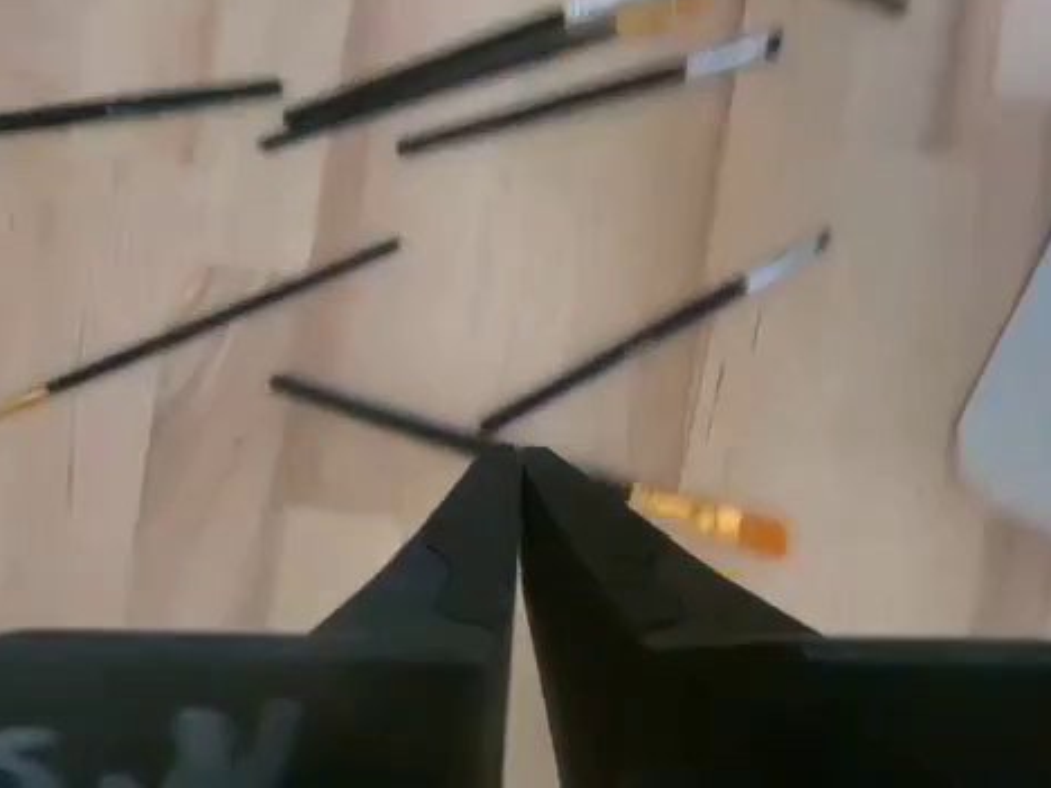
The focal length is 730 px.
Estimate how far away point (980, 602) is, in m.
0.255
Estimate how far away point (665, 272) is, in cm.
25.7
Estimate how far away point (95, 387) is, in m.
0.256
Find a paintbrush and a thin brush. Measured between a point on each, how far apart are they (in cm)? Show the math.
Paintbrush: pixel (724, 521), depth: about 25.4 cm
Thin brush: pixel (748, 283), depth: about 25.6 cm
Gap across the image: about 8.4 cm
Depth gap = 25.6 - 25.4 = 0.2 cm
Distance = sqrt(gap across the image^2 + depth gap^2) = sqrt(8.4^2 + 0.2^2) = 8.4 cm
